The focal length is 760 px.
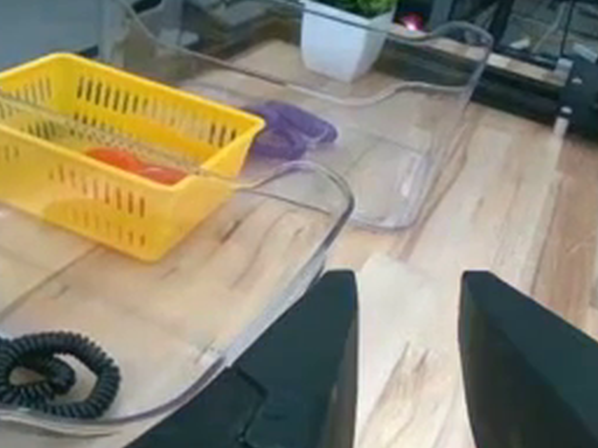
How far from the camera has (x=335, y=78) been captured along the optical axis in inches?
28.25

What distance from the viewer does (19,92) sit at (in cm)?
47.8

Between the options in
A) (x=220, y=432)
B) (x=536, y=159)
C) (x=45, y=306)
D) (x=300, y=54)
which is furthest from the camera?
(x=300, y=54)

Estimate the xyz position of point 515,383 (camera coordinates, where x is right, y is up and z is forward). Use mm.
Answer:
(23, -17, 81)

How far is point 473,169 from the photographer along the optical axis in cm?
60.1

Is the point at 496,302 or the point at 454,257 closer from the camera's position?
the point at 496,302

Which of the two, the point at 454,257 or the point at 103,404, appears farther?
the point at 454,257

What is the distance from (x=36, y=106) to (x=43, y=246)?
0.398 ft

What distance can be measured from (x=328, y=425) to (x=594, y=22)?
2.344 feet

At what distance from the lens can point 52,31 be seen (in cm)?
303.0

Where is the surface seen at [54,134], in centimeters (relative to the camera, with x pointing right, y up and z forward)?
(-16.1, 6.0, 50.8)

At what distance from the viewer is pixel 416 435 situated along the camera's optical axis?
1.126 feet

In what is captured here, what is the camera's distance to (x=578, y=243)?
0.522 meters

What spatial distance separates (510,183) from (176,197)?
11.87 inches

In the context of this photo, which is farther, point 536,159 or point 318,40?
point 318,40

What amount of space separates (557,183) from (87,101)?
36.5cm

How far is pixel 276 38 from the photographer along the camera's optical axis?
77.7cm

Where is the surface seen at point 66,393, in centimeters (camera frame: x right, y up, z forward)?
(-9.6, -7.0, 32.5)

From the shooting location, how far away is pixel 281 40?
2.552 ft

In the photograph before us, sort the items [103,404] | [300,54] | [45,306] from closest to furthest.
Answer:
[103,404] → [45,306] → [300,54]

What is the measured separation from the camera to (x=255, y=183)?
51.1cm

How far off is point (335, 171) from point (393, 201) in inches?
2.00

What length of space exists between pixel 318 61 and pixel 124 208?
1.205 ft
